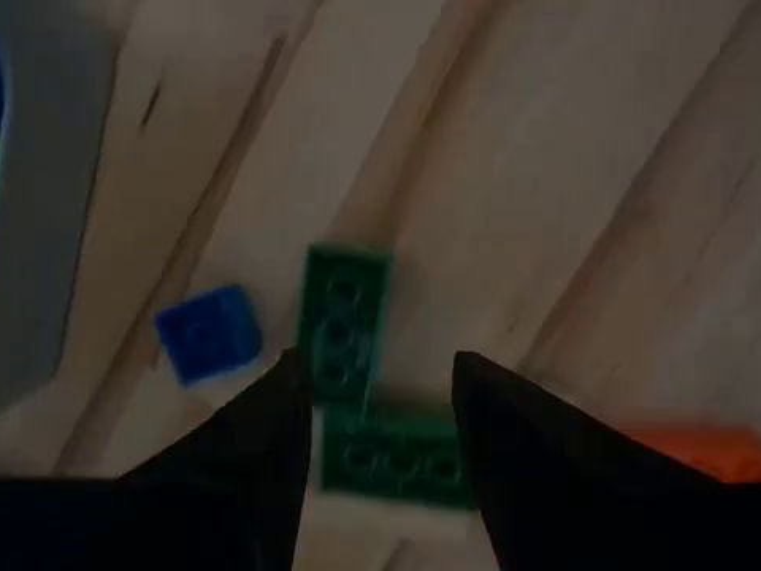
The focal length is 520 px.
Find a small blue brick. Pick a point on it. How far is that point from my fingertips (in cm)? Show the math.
Where the fingertips would meet: at (390, 380), depth ≈ 11.0 cm
Small blue brick: at (210, 332), depth ≈ 19.9 cm
Ahead = object depth − fingertip depth = 19.9 − 11.0 = 8.9 cm
Right of the fingertips ≈ -6.2 cm
Down from the fingertips ≈ -0.3 cm
Distance = √(ahead² + right² + down²) = √(8.9² + (-6.2)² + (-0.3)²) = 10.9 cm
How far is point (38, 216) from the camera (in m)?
0.19
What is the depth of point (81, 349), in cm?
23.9
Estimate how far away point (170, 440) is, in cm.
23.8
